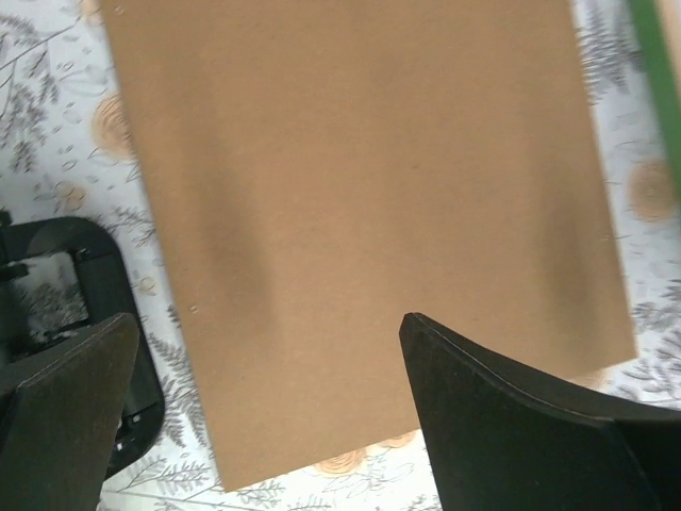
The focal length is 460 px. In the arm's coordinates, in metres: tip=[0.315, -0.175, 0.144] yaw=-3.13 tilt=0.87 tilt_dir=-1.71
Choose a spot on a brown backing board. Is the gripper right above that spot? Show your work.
Brown backing board: pixel (364, 138)
Spot straight below the gripper: (236, 288)
Offset right in the picture ≈ 0.081 m
Offset up in the picture ≈ 0.094 m
Picture right, in the arm's axes = (cos(yaw), sin(yaw)) = (cos(-3.13), sin(-3.13)) = (-1.000, -0.012)
Picture up, in the arm's axes = (-sin(yaw), cos(yaw)) = (0.012, -1.000)
Move = offset right × picture right + offset up × picture up = 0.081 × (-1.000, -0.012) + 0.094 × (0.012, -1.000) = (-0.080, -0.095) m
Target = tip + move = (0.315, -0.175) + (-0.080, -0.095) = (0.235, -0.270) m
Distance to move = √((-0.080)² + (-0.095)²) = 0.124 m
Lined up (within 0.02 m)? 0.124 ≥ 0.02, so no
